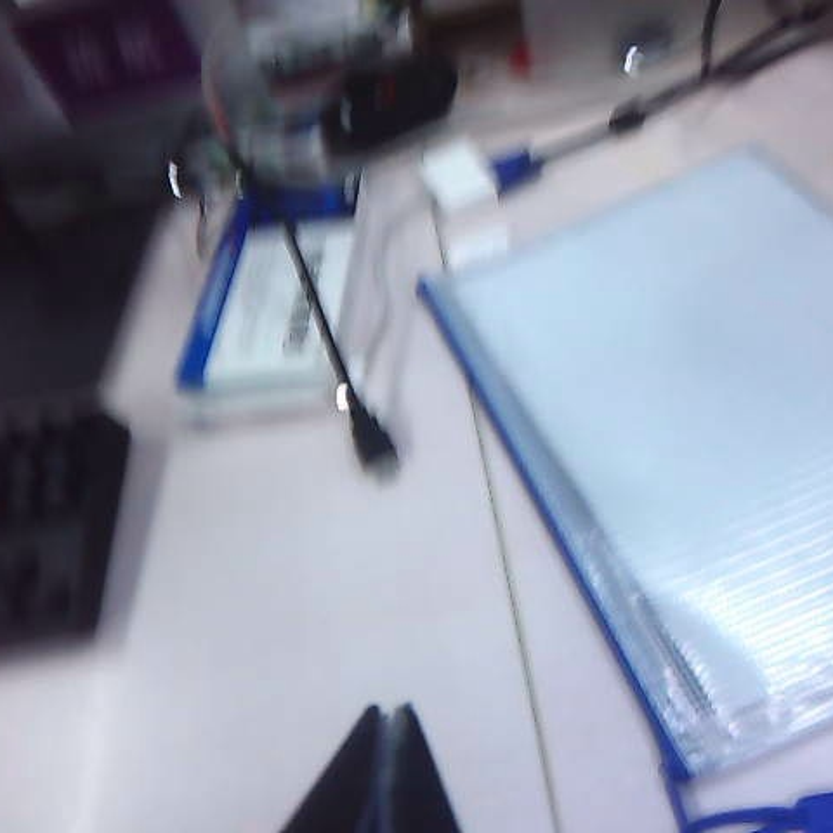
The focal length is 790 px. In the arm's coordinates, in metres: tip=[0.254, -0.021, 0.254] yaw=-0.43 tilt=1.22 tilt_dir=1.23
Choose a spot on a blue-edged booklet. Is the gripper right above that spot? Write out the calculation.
Blue-edged booklet: pixel (269, 304)
Where the gripper would land: below the picture
Error right in the picture: about -0.164 m
Error up in the picture: about 0.331 m
Picture right, in the arm's axes = (cos(yaw), sin(yaw)) = (cos(-0.43), sin(-0.43)) = (0.909, -0.417)
Picture up, in the arm's axes = (-sin(yaw), cos(yaw)) = (0.417, 0.909)
Move = error right * picture right + error up * picture up = -0.164 * (0.909, -0.417) + 0.331 * (0.417, 0.909) = (-0.011, 0.369) m
New position = tip + move = (0.254, -0.021) + (-0.011, 0.369) = (0.243, 0.348) m
Distance to move = sqrt((-0.011)^2 + 0.369^2) = 0.369 m
Lined up (within 0.02 m)? 0.369 >= 0.02, so no
